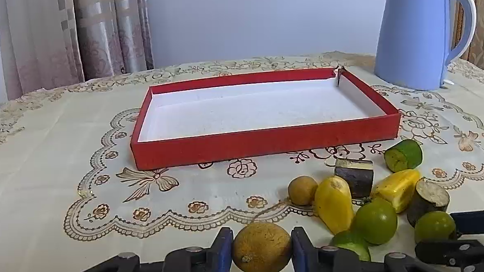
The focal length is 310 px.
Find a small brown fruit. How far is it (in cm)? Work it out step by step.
Position in the image: (303, 189)
Edge pixels: (297, 205), (306, 175)
Apparent size = sqrt((306 - 297)^2 + (205 - 175)^2) = 31 px
Real size ≈ 2.7 cm
Distance from the camera = focal length * real size / apparent size = 310 * 2.7 / 31 = 27.0 cm
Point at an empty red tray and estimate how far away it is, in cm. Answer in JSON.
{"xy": [265, 144], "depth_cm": 32.4}
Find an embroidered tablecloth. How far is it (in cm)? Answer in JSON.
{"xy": [39, 176], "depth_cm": 30.5}
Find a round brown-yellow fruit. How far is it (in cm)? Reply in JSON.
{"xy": [261, 250], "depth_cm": 13.3}
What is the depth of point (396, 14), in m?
0.500
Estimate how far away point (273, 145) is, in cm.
32.7
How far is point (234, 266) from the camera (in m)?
0.211
